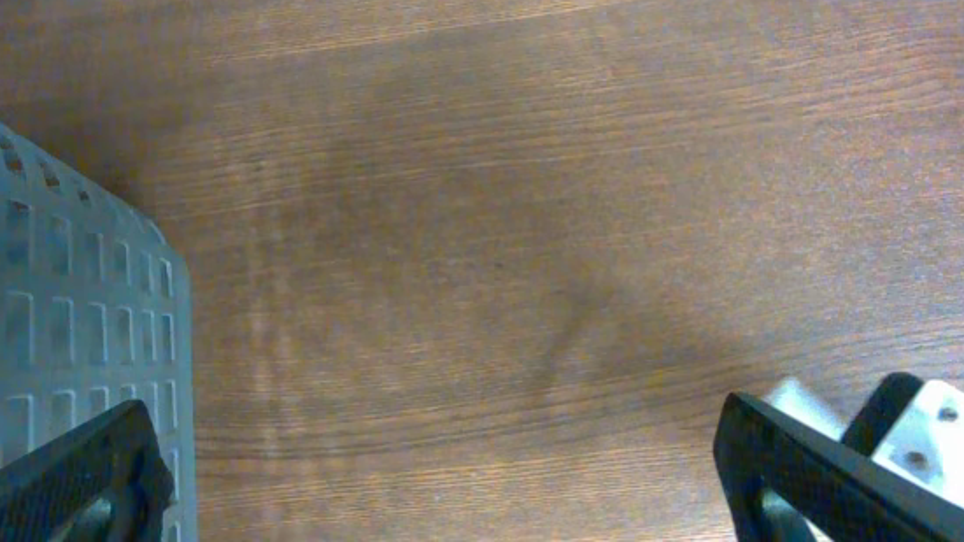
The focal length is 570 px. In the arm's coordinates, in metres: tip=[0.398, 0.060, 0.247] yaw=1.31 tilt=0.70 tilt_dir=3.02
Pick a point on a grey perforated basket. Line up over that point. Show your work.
Grey perforated basket: at (35, 278)
Going straight down, the gripper lands at: (488, 383)
Gap right in the picture ≈ -0.168 m
Gap up in the picture ≈ 0.042 m
Picture right, in the arm's axes = (cos(yaw), sin(yaw)) = (cos(1.31), sin(1.31)) = (0.258, 0.966)
Picture up, in the arm's axes = (-sin(yaw), cos(yaw)) = (-0.966, 0.258)
Move = gap right × picture right + gap up × picture up = -0.168 × (0.258, 0.966) + 0.042 × (-0.966, 0.258) = (-0.084, -0.151) m
Target = tip + move = (0.398, 0.060) + (-0.084, -0.151) = (0.314, -0.091) m
Distance to move = √((-0.084)² + (-0.151)²) = 0.173 m
Lined up to begin with (within 0.02 m)? 0.173 ≥ 0.02, so no
